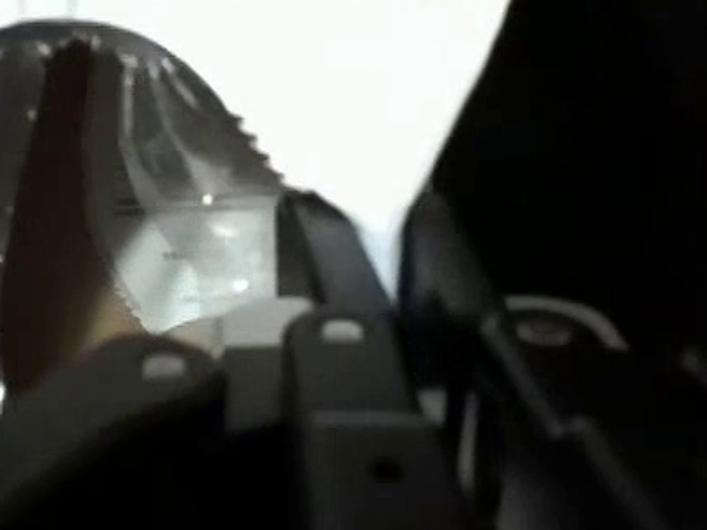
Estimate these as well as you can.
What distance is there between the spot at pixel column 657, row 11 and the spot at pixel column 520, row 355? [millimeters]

248 mm

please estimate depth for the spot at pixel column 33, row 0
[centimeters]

15.9 cm

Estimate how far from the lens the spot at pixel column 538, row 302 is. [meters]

0.374 m

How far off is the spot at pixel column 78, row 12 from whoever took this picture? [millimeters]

160 mm

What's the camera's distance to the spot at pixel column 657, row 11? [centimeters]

35.6 cm

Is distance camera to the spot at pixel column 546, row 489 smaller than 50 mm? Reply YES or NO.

NO

